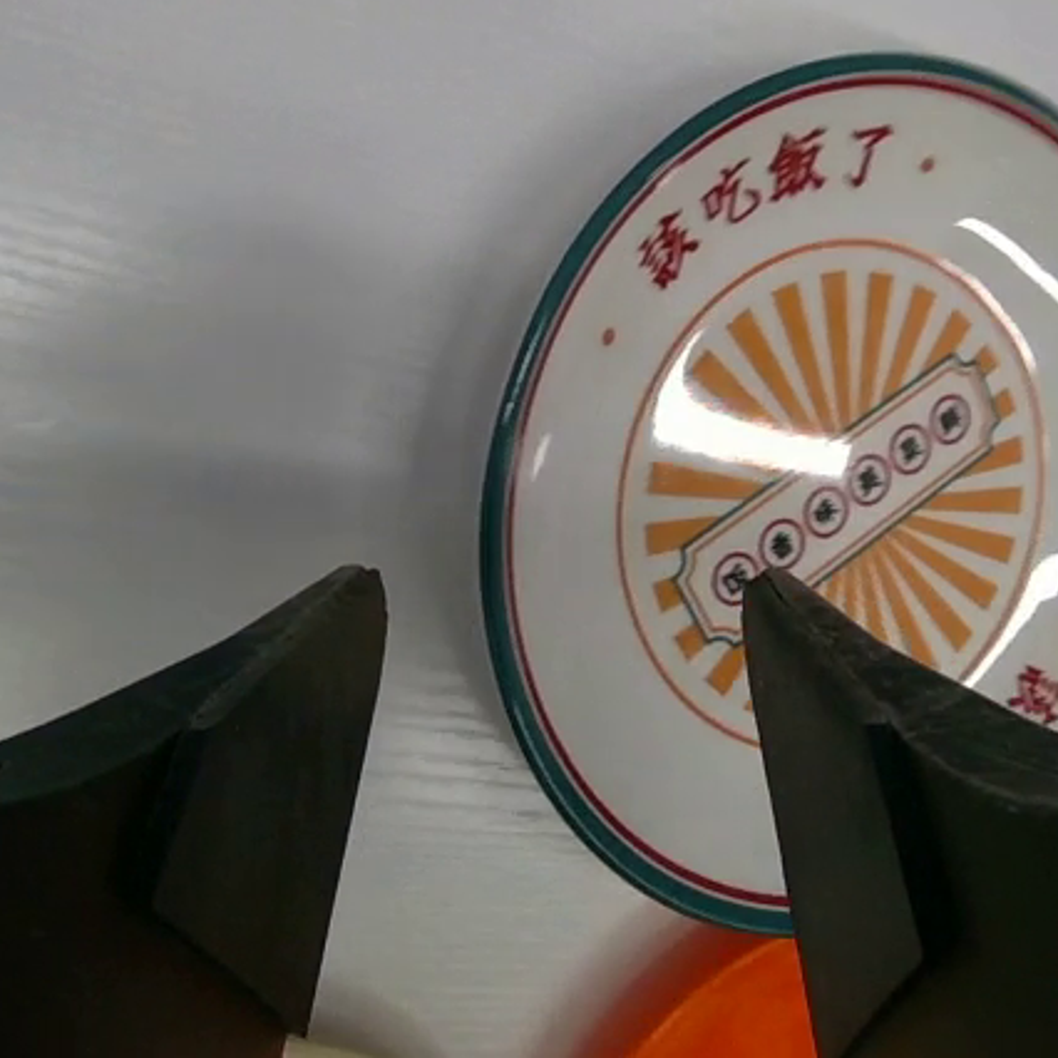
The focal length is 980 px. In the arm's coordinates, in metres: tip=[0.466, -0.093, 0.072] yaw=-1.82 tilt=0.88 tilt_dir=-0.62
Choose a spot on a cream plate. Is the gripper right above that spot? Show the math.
Cream plate: at (860, 343)
Going straight down, the gripper lands at: (497, 550)
Gap right in the picture: about 0.094 m
Gap up in the picture: about 0.039 m
Picture right, in the arm's axes = (cos(yaw), sin(yaw)) = (cos(-1.82), sin(-1.82)) = (-0.247, -0.969)
Picture up, in the arm's axes = (-sin(yaw), cos(yaw)) = (0.969, -0.247)
Move = gap right * picture right + gap up * picture up = 0.094 * (-0.247, -0.969) + 0.039 * (0.969, -0.247) = (0.015, -0.101) m
Target = tip + move = (0.466, -0.093) + (0.015, -0.101) = (0.481, -0.194) m
Distance to move = sqrt(0.015^2 + (-0.101)^2) = 0.102 m
Lined up (within 0.02 m)? 0.102 >= 0.02, so no
